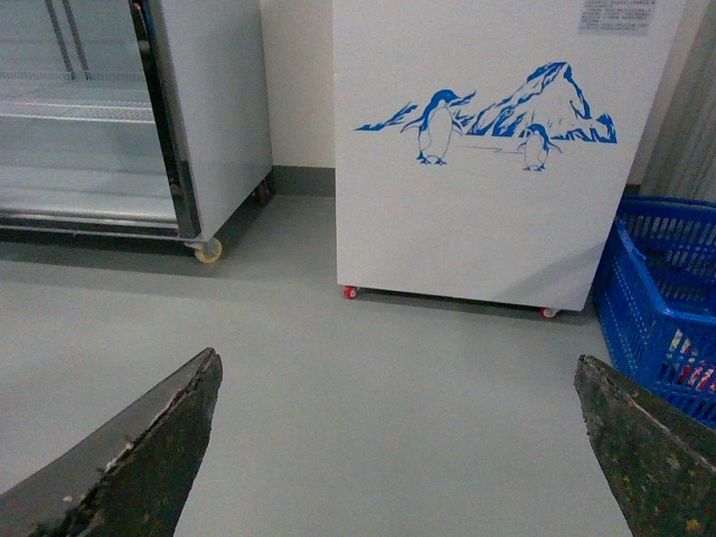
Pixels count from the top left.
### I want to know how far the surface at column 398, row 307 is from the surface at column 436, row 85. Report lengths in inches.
about 17.6 in

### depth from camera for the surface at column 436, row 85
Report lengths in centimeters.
about 70.7 cm

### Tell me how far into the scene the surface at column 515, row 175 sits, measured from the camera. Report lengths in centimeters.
about 75.6 cm

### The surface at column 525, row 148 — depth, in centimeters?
about 73.0 cm

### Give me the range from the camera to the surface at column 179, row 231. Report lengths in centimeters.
about 92.7 cm

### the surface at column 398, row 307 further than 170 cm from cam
no

